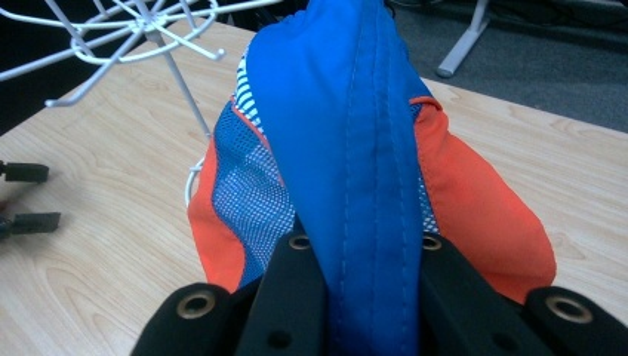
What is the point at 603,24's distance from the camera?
59.78 inches

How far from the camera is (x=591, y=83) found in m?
1.295

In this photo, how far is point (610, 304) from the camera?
0.275 metres

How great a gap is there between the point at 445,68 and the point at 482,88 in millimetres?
174

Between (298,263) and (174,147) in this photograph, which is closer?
(298,263)

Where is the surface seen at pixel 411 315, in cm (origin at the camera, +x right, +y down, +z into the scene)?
(2.0, 2.8, 6.6)

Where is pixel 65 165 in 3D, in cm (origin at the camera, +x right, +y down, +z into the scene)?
(-34.3, -1.7, 44.3)

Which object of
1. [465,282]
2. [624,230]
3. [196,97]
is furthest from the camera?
[196,97]

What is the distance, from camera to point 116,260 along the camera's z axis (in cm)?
34.8

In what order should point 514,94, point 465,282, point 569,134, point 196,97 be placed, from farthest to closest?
point 514,94, point 196,97, point 569,134, point 465,282

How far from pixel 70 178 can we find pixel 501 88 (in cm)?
146.9

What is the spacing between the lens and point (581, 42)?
1.457 m

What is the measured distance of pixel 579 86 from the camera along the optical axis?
129.2cm

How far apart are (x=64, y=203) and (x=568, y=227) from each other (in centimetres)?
57.5

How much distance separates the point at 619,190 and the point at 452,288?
40.5 cm

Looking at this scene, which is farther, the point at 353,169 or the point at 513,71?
the point at 513,71

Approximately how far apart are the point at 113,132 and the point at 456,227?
1.672ft

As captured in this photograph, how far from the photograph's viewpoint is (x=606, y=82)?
4.256ft

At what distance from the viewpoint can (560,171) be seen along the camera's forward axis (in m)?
0.359

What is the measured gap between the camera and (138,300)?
1.047 ft

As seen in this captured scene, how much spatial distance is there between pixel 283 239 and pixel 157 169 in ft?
1.288

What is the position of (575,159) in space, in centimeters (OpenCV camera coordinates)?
(30.1, -2.1, 36.6)
